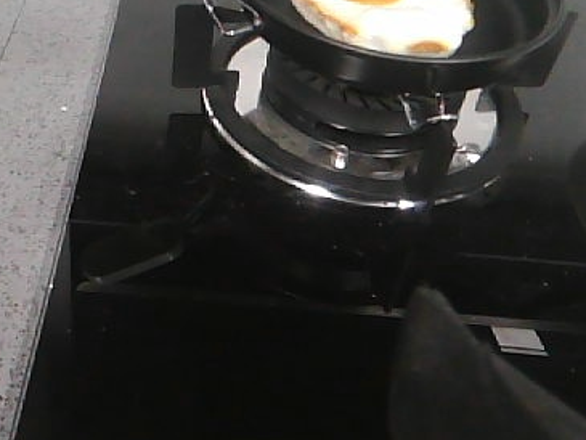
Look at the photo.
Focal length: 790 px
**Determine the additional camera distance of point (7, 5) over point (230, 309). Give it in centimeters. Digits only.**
15.0

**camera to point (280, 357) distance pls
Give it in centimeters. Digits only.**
32.2

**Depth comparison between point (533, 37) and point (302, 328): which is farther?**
point (533, 37)

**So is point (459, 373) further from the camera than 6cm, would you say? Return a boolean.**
true

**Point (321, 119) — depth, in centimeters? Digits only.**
40.2

